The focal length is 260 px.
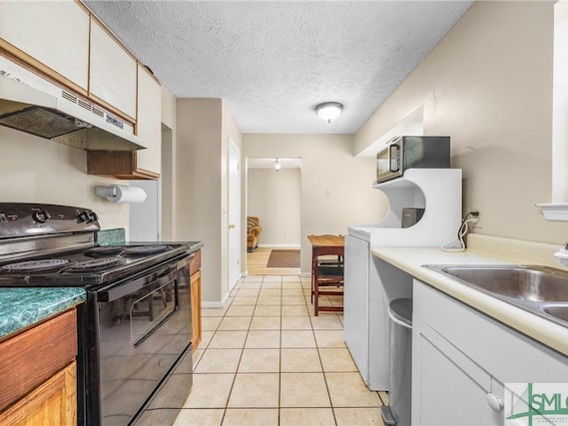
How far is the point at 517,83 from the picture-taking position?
1.31 m

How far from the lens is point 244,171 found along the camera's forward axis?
14.6 ft

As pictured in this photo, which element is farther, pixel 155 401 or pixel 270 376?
pixel 270 376

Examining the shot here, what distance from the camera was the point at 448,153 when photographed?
5.57 ft

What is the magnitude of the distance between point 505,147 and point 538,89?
0.96ft

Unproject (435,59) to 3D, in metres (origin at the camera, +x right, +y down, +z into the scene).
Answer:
(1.18, -1.19, 2.03)

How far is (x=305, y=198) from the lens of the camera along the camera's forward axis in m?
4.45

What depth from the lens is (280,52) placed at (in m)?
2.13

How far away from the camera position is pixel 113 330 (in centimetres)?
92

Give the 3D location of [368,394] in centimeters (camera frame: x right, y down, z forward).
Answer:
(52, 111, 161)

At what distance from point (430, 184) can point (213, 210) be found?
2306mm

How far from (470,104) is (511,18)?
439 mm

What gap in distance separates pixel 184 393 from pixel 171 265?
767 millimetres

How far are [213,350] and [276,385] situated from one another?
0.68 metres

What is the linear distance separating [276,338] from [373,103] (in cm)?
282

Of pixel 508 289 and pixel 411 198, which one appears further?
pixel 411 198

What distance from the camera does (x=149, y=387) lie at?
3.68 feet

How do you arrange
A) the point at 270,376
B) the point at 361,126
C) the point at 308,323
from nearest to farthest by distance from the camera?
the point at 270,376 < the point at 308,323 < the point at 361,126

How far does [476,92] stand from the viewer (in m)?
1.59

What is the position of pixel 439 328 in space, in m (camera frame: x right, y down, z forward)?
(0.54, 0.40, 0.89)

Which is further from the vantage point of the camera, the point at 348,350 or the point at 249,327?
the point at 249,327

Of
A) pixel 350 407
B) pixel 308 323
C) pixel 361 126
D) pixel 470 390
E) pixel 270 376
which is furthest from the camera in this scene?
pixel 361 126

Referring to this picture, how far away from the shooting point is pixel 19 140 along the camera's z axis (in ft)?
4.12
